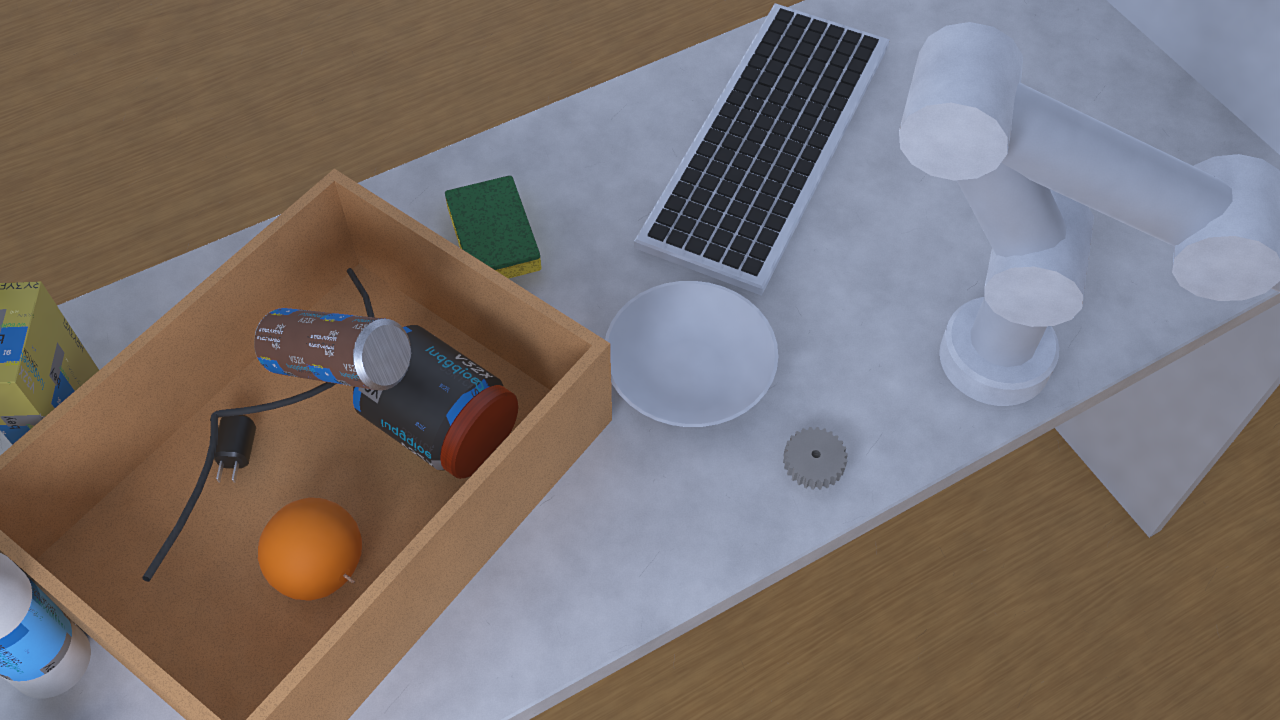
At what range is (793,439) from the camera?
1.076 meters

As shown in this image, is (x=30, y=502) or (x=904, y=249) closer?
(x=30, y=502)

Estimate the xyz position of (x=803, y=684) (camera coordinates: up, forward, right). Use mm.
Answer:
(-418, 1640, 211)

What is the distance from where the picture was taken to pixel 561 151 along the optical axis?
4.163 ft

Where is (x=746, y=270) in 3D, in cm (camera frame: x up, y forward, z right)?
(8.2, 116.9, 9.8)

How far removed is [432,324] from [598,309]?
0.151 m

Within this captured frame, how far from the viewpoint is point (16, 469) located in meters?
0.951

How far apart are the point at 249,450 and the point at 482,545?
0.735 feet

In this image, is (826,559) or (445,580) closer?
(445,580)

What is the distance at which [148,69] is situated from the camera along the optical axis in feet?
7.319

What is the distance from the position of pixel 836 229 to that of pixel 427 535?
1.711 feet

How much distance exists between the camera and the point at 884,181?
1250mm

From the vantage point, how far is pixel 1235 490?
5.890ft

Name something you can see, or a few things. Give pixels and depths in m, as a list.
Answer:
- jar (442,407): 0.980 m
- keyboard (763,149): 1.249 m

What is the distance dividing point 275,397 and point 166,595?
19.2 cm

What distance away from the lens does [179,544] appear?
3.389ft

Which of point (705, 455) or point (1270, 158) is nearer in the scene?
point (705, 455)

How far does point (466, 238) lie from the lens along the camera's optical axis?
1177 mm
